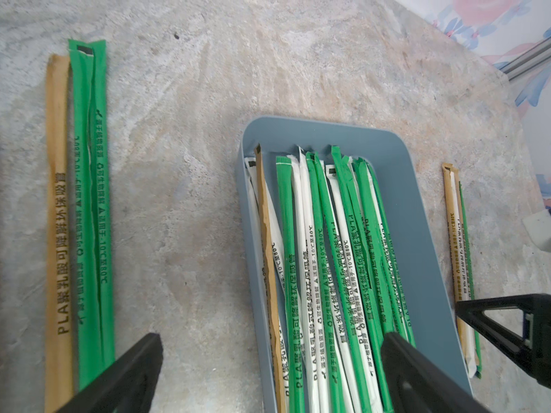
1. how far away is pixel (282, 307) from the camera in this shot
7 inches.
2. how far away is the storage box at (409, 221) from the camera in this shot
9 inches.
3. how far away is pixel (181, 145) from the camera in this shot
7 inches.
